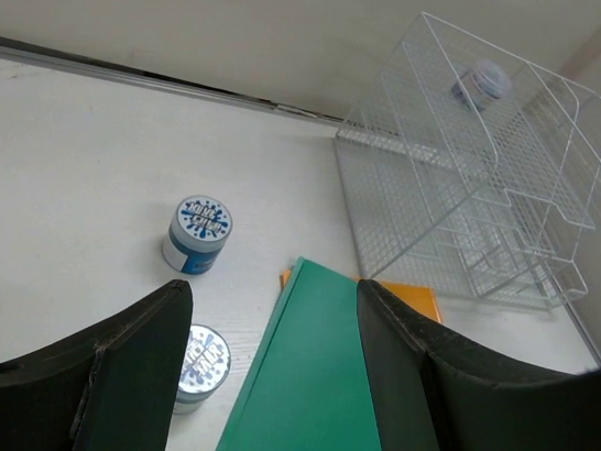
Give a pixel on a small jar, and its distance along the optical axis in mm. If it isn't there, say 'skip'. 481,81, 559 millimeters
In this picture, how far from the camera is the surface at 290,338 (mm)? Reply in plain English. I'd estimate 497 millimeters.
